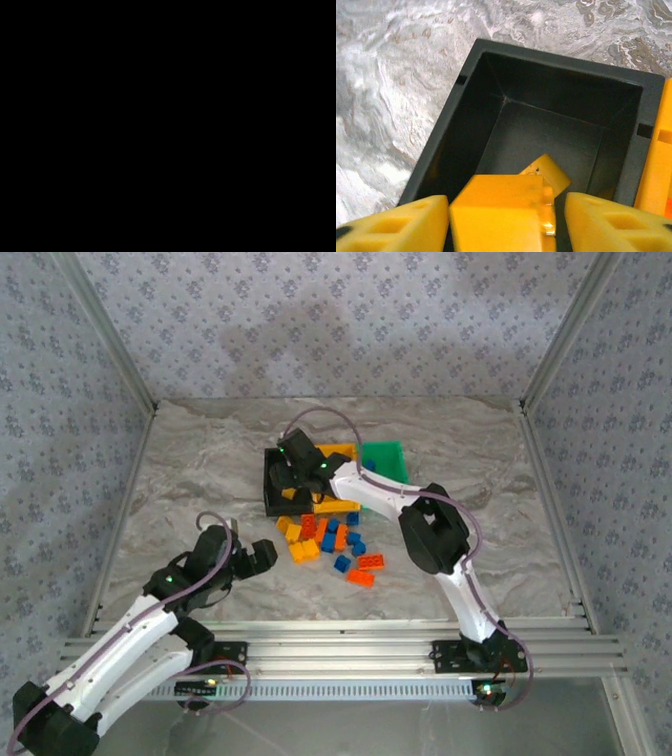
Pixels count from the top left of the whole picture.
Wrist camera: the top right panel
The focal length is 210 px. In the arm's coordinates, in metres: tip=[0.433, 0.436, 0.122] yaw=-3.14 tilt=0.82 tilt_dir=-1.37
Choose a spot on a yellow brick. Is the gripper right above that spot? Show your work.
Yellow brick: at (494, 210)
Going straight down, the gripper lands at: (507, 204)
Error right in the image ~ -0.005 m
Error up in the image ~ -0.003 m
Image right, in the arm's axes = (cos(yaw), sin(yaw)) = (cos(-3.14), sin(-3.14)) = (-1.000, -0.002)
Image up, in the arm's axes = (-sin(yaw), cos(yaw)) = (0.002, -1.000)
Move = error right * image right + error up * image up = -0.005 * (-1.000, -0.002) + (-0.003) * (0.002, -1.000) = (0.005, 0.003) m
Goal = tip + move = (0.433, 0.436) + (0.005, 0.003) = (0.438, 0.439) m
Distance to move = sqrt(0.005**2 + 0.003**2) = 0.006 m
Lined up (within 0.02 m)? 0.006 < 0.02, so yes
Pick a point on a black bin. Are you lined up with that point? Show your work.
Black bin: at (567, 65)
Going straight down, the gripper lands at: (507, 204)
Error right in the image ~ 0.036 m
Error up in the image ~ 0.079 m
Image right, in the arm's axes = (cos(yaw), sin(yaw)) = (cos(-3.14), sin(-3.14)) = (-1.000, -0.002)
Image up, in the arm's axes = (-sin(yaw), cos(yaw)) = (0.002, -1.000)
Move = error right * image right + error up * image up = 0.036 * (-1.000, -0.002) + 0.079 * (0.002, -1.000) = (-0.036, -0.079) m
Goal = tip + move = (0.433, 0.436) + (-0.036, -0.079) = (0.397, 0.357) m
Distance to move = sqrt((-0.036)**2 + (-0.079)**2) = 0.087 m
Lined up (within 0.02 m)? 0.087 >= 0.02, so no
